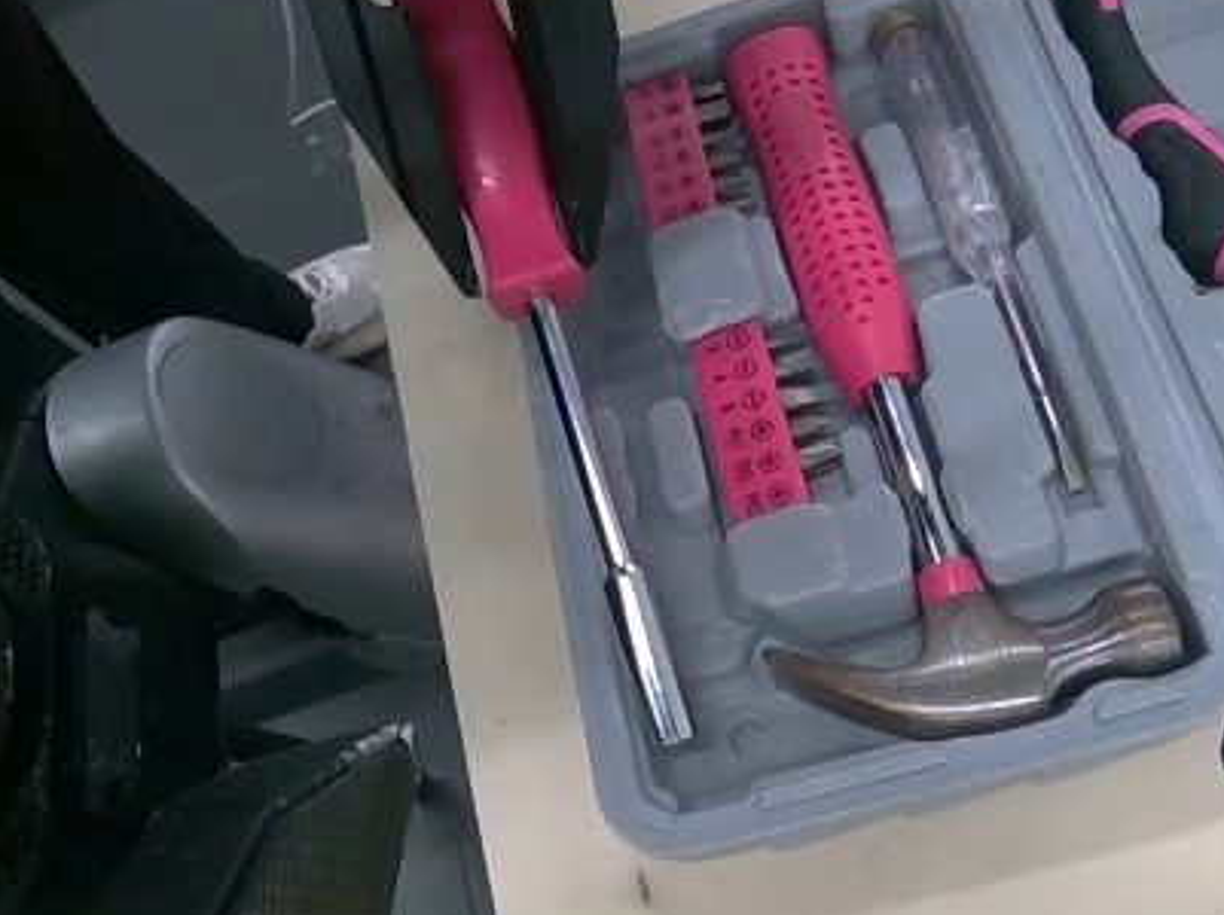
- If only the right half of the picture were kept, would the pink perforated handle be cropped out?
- No.
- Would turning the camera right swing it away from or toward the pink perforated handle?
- Toward.
